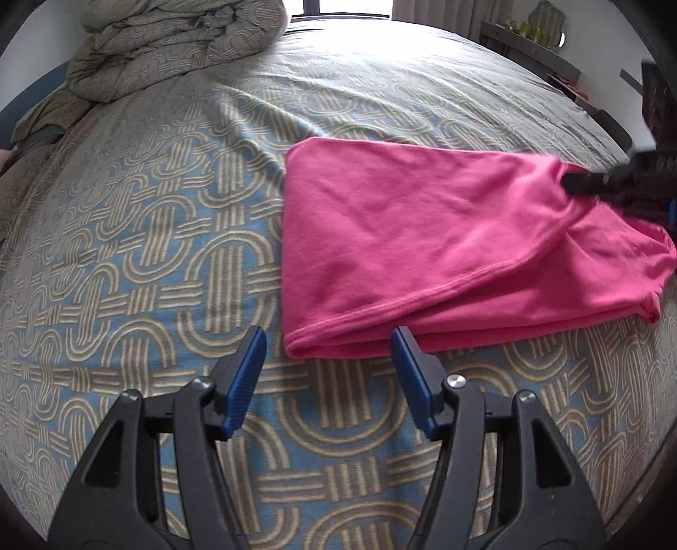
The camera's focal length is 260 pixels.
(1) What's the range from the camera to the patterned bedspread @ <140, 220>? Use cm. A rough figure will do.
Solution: approx. 18 centimetres
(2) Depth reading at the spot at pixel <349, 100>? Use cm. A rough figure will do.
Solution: approx. 26 centimetres
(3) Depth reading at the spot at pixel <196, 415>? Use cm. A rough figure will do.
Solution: approx. 6 centimetres
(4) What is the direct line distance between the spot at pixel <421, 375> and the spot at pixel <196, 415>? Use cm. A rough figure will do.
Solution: approx. 7 centimetres
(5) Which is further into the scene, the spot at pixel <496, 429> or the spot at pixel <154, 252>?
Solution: the spot at pixel <154, 252>
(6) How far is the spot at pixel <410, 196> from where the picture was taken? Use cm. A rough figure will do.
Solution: approx. 17 centimetres
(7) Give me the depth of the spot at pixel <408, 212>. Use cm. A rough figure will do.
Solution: approx. 16 centimetres
